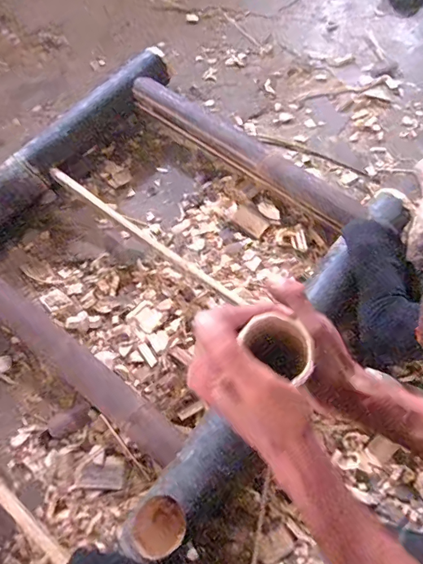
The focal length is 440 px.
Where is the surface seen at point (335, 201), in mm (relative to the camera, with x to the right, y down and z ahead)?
(196, -129, 681)

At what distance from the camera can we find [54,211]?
29.63 inches

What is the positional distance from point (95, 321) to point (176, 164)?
1.021 feet

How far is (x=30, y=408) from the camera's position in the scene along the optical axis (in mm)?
647

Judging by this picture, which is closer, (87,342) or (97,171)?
(87,342)

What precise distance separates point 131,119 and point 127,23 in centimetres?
30.2

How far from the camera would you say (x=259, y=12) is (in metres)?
0.952

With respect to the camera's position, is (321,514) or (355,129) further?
(355,129)

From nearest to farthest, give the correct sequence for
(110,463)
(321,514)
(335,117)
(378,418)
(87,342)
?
(321,514) → (378,418) → (110,463) → (87,342) → (335,117)

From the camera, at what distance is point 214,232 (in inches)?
28.94

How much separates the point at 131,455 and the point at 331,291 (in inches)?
14.02

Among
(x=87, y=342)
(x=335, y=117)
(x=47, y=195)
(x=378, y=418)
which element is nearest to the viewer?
(x=378, y=418)

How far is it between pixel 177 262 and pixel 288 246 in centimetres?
18.8

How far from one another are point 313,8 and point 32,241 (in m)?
0.789

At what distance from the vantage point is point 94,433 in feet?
2.042

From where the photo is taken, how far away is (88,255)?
0.748 meters

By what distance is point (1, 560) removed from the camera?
1.911 ft

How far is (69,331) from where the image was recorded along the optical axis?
67.8cm

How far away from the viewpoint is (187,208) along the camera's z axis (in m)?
0.753

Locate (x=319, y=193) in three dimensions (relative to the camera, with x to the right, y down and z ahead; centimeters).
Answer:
(17.3, -14.2, 69.0)

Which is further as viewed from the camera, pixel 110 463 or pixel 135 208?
pixel 135 208

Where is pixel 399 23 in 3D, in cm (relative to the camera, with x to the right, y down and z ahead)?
(40.9, -56.2, 90.1)

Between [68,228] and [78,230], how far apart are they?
0.017 meters
